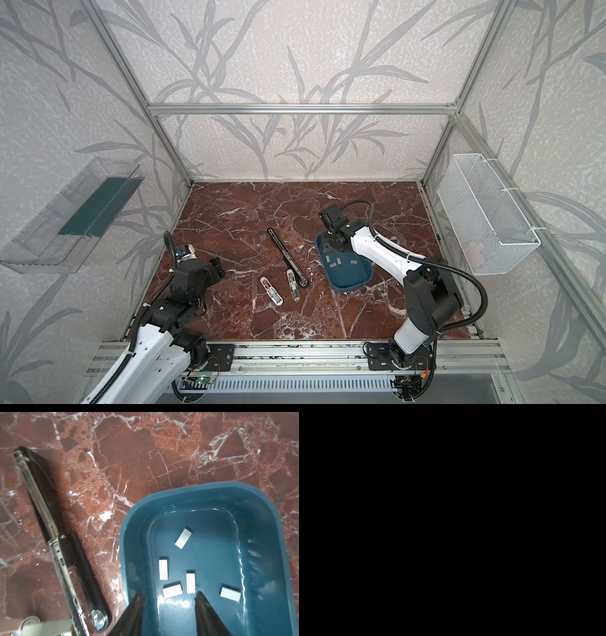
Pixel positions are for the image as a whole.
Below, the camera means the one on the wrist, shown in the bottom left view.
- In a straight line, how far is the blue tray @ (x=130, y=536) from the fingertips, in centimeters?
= 7.5
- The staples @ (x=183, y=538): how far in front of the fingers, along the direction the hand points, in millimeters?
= 95
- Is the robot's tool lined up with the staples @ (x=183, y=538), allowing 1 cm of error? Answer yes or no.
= No.
